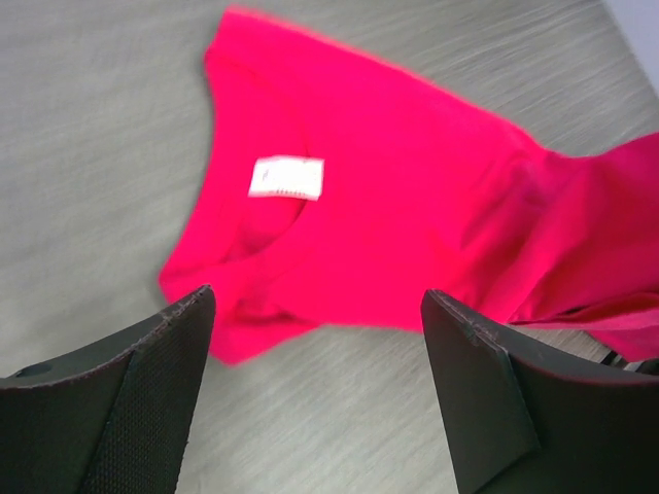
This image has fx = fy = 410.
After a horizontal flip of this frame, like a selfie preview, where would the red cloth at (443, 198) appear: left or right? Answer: left
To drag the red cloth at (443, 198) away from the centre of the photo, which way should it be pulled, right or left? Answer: right
